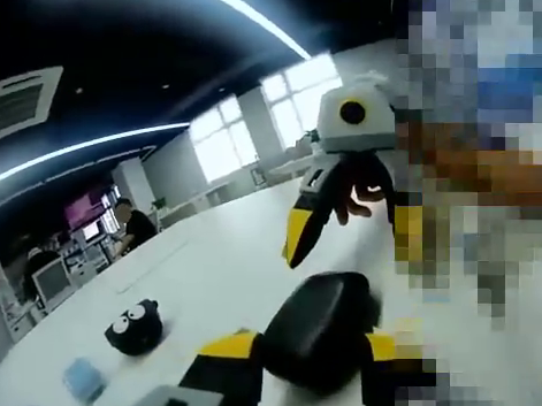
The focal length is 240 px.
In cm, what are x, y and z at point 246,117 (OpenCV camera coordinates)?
(-55.0, -178.9, 491.3)

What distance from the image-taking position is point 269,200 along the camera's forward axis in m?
0.735

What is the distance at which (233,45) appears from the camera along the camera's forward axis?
2955 mm

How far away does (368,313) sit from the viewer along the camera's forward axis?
0.143m

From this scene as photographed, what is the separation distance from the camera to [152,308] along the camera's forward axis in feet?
0.749

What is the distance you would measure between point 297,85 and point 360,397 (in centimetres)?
493.8

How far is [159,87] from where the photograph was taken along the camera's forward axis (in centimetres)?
317.1

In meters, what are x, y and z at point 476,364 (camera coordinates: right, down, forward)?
(0.095, 0.077, 0.064)

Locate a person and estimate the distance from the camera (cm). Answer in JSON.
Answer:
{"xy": [132, 226], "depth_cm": 235.0}

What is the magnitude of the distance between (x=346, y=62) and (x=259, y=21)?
7.548 feet

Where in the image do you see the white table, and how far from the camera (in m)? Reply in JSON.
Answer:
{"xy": [201, 262], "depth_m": 0.410}

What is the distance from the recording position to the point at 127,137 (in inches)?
172.82

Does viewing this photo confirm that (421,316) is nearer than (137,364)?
Yes

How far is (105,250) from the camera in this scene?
2.908 meters

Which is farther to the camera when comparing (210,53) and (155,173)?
(155,173)

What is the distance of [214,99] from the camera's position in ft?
15.321

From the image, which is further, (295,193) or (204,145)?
(204,145)

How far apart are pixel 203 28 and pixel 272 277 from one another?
3.091 metres

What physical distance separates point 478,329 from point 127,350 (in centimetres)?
29.7
